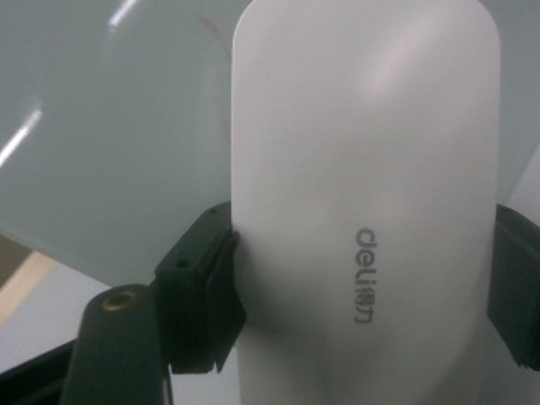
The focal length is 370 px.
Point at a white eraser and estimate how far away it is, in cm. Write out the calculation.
Position in the image: (365, 203)
Edge pixels: (232, 202), (495, 202)
Size in pixels = 495 - 232 = 263 px
Real size: about 6.0 cm
Depth = focal length * real size / size in pixels = 370 * 6.0 / 263 = 8.4 cm
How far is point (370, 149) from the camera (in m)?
0.081
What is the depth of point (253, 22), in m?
0.080
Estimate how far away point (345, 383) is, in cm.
8.8
